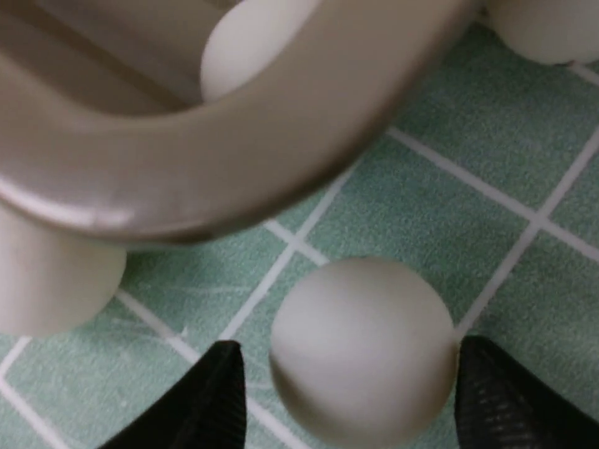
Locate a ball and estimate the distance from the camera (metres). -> 361,349, 0.108 meters
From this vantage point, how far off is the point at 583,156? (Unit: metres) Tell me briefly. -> 0.149 meters or so.
